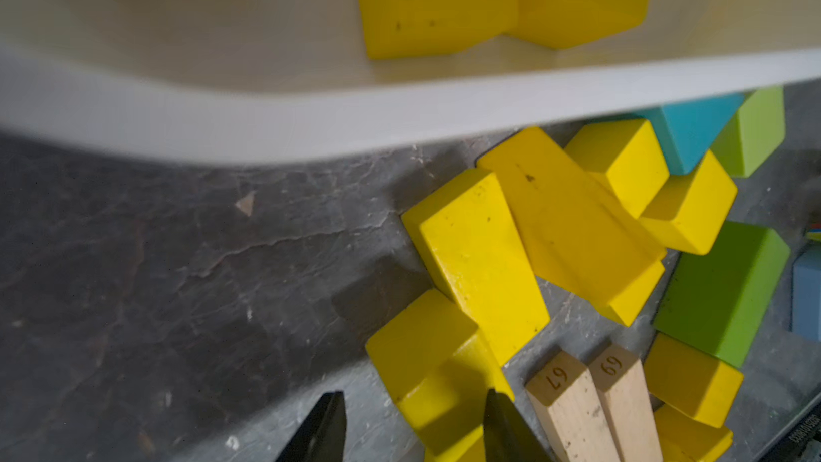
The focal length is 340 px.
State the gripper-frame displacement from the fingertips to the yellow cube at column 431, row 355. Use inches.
0.2 to the right / 0.6 up / 0.2 forward
